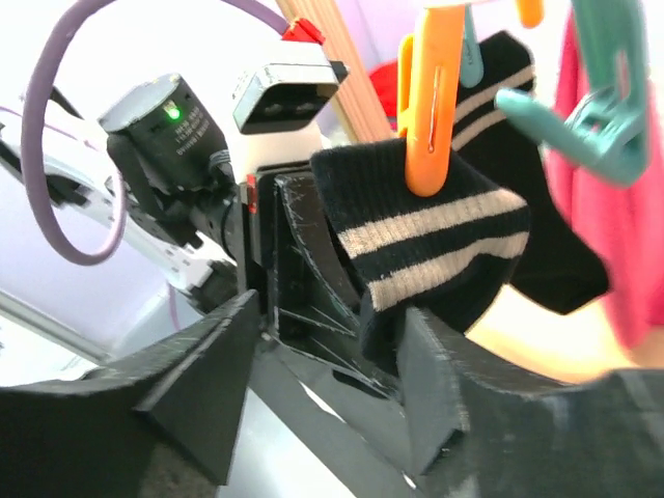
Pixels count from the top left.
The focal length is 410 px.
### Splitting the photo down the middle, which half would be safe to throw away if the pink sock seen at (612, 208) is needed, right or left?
left

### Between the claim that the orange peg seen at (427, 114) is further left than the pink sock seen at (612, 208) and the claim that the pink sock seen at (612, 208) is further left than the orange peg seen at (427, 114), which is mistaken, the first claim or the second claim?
the second claim

